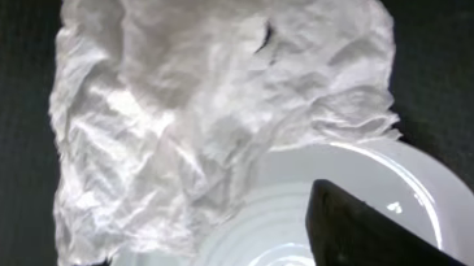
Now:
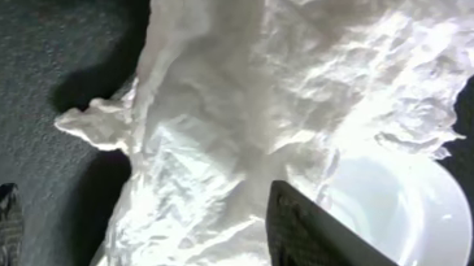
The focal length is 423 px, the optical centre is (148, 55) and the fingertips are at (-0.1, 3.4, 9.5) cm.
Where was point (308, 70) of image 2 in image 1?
[160, 68]
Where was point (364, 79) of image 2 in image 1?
[200, 67]
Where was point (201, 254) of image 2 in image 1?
[131, 223]
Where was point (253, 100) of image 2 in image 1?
[135, 96]
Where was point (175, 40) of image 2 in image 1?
[80, 63]
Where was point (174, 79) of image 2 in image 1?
[86, 89]
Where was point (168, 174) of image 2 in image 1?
[90, 157]
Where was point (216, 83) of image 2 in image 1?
[114, 89]
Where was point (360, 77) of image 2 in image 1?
[196, 66]
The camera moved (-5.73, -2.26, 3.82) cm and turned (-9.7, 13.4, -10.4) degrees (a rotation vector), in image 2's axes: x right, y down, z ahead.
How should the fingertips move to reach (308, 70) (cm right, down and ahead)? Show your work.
Same point in image 1: (160, 68)
Lens distortion: small
Corrected for the turn = (160, 68) rotated by (9.7, -13.4, 10.4) degrees = (64, -12)
Parallax in x = 64 − 308 = -244 px
Pixels from centre = 64 − 148 = -84 px
Depth = (focal length × move right − pixels from centre × move ahead) / parallax = (423 × (-5.73) − (-84) × 3.82) / (-244) = (-2423.79 − (-320.88)) / (-244) = -2102.91 / (-244) = 8.6 cm
Right of the camera = (x − centre x) × depth / focal length = (308 − 148) × 8.6 / 423 = 3.3 cm
Down from the camera = (y − centre y) × depth / focal length = (70 − 55) × 8.6 / 423 = 0.3 cm
From the fingertips = (right, down, depth) − fingertips = (3.3, 0.3, 8.6) − (-0.1, 3.4, 9.5) = (3.4, -3.1, -0.9) cm
Would the fingertips close on that exact spot? no
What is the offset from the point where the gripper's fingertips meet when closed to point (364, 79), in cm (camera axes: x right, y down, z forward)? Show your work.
Same point in image 1: (200, 67)
Lens distortion: small
Corrected for the turn = (200, 67) rotated by (9.7, -13.4, 10.4) degrees = (104, -5)
Parallax in x = 104 − 364 = -260 px
Pixels from centre = 104 − 148 = -44 px
Depth = (focal length × move right − pixels from centre × move ahead) / parallax = (423 × (-5.73) − (-44) × 3.82) / (-260) = (-2423.79 − (-168.08)) / (-260) = -2255.71 / (-260) = 8.7 cm
Right of the camera = (x − centre x) × depth / focal length = (364 − 148) × 8.7 / 423 = 4.4 cm
Down from the camera = (y − centre y) × depth / focal length = (79 − 55) × 8.7 / 423 = 0.5 cm
From the fingertips = (right, down, depth) − fingertips = (4.4, 0.5, 8.7) − (-0.1, 3.4, 9.5) = (4.5, -2.9, -0.8) cm
Would the fingertips close on that exact spot? no
